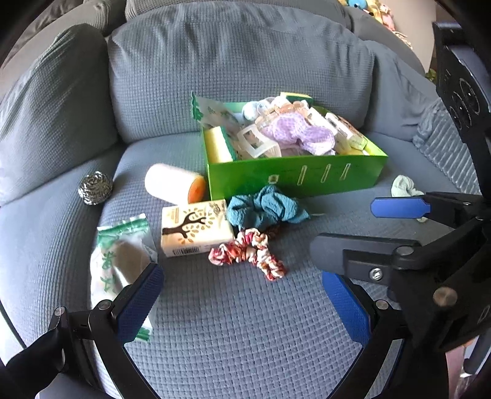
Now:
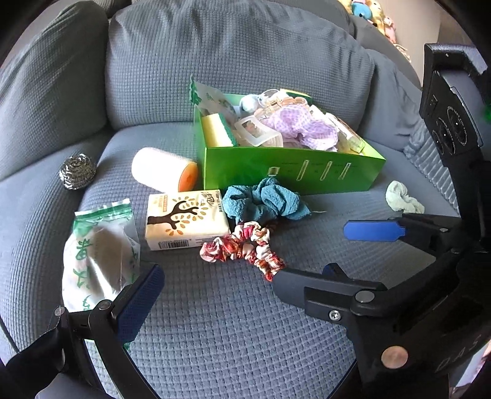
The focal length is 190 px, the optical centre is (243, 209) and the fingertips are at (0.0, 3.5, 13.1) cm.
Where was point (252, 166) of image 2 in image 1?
[253, 176]
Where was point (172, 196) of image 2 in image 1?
[183, 208]
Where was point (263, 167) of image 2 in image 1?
[264, 175]
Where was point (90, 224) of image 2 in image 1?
[112, 238]
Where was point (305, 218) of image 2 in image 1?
[305, 221]
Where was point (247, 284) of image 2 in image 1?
[251, 284]
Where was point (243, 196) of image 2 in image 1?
[244, 205]
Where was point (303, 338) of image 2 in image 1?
[301, 332]
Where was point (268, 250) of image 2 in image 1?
[267, 253]
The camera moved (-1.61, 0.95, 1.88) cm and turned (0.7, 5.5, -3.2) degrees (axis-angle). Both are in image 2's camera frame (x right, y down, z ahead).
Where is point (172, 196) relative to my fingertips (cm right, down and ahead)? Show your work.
Match in image 1: (183, 208)
Lens distortion: too large to triangulate
Depth ≈ 17.1 cm
Right of the camera ≈ -6.7 cm
Down from the camera ≈ -1.2 cm
Offset = (right, down, depth) - fingertips = (-6.7, -1.2, 17.1) - (0.0, 3.5, 13.1) = (-6.7, -4.7, 4.0) cm
Would closing now pinch that exact spot? no
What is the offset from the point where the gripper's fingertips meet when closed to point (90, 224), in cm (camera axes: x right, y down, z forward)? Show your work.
Match in image 1: (112, 238)
Lens distortion: too large to triangulate
Depth ≈ 11.3 cm
Right of the camera ≈ -12.1 cm
Down from the camera ≈ 1.2 cm
Offset = (right, down, depth) - fingertips = (-12.1, 1.2, 11.3) - (0.0, 3.5, 13.1) = (-12.1, -2.3, -1.8) cm
Would closing now pinch that exact spot? no
